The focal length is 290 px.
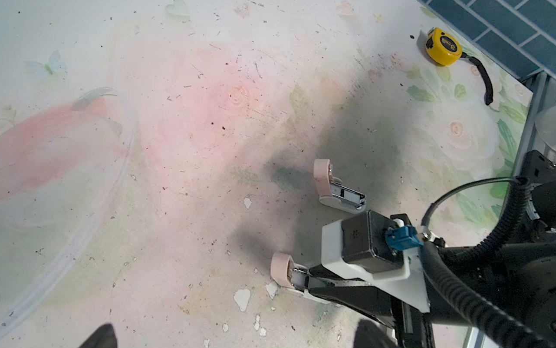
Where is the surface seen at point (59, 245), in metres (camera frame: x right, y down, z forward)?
(-0.219, 0.066, 0.264)

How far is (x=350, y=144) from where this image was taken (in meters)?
0.439

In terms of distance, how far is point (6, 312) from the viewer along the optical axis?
233 millimetres

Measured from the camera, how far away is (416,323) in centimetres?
24.8

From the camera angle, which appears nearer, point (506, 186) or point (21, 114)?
point (21, 114)

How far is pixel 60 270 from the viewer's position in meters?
0.259

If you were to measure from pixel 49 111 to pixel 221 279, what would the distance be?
0.866 feet

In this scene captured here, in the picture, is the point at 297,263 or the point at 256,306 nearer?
the point at 256,306

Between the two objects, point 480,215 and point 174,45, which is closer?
point 174,45

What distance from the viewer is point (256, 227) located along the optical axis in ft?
1.139

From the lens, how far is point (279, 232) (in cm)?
35.7

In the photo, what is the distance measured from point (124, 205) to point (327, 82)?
33.3 cm

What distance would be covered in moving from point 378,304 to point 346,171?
0.194 meters

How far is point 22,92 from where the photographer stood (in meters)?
0.292

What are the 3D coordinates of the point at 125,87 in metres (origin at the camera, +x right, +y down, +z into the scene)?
(-0.192, -0.100, 0.337)

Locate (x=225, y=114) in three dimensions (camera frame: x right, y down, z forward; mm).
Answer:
(-73, -73, 378)

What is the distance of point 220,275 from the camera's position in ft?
1.034

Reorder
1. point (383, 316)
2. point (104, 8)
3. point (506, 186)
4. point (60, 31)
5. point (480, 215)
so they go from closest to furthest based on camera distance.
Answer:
point (383, 316), point (60, 31), point (104, 8), point (480, 215), point (506, 186)

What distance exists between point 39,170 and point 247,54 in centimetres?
29.9

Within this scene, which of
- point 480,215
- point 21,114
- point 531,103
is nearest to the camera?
point 21,114

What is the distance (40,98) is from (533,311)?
45.6 centimetres

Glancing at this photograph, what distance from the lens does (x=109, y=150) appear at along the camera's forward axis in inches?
12.14

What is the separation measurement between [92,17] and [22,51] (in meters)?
0.094
